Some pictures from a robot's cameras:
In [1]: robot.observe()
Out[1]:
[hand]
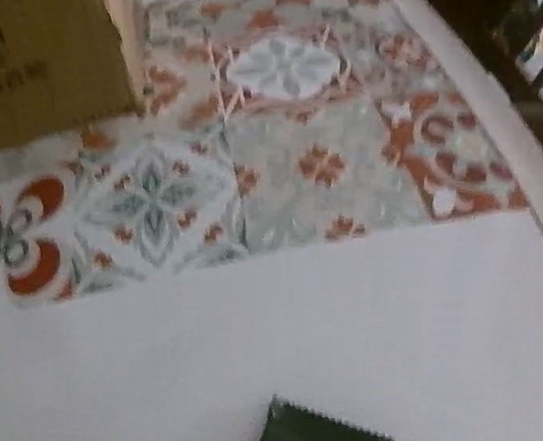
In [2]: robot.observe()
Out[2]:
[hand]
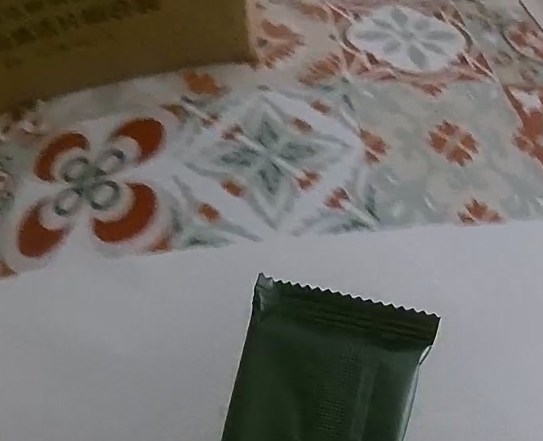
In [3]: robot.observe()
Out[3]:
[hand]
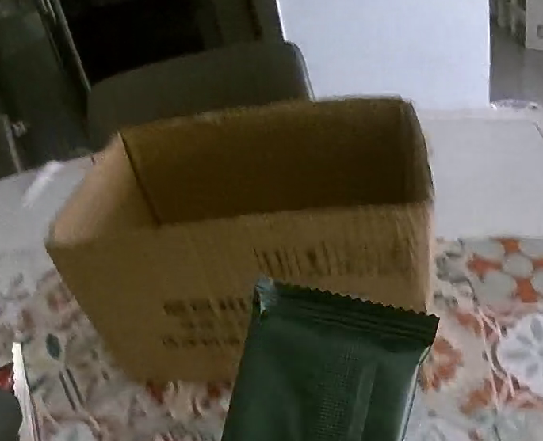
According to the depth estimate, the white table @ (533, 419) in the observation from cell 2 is 15 cm from the camera.
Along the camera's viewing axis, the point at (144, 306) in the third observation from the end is 22 cm out.
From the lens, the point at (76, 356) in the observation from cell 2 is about 18 cm away.
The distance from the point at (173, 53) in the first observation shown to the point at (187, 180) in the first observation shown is 13 cm.
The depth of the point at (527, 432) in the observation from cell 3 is 26 cm.
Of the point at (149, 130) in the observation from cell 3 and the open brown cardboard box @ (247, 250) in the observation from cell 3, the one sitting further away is the point at (149, 130) in the observation from cell 3.
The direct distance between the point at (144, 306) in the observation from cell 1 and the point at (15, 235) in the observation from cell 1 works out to 10 cm.
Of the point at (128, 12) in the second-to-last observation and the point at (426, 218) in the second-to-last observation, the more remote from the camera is the point at (128, 12) in the second-to-last observation.
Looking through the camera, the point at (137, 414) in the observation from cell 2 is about 17 cm away.
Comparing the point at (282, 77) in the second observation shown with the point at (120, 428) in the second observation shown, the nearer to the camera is the point at (120, 428) in the second observation shown.
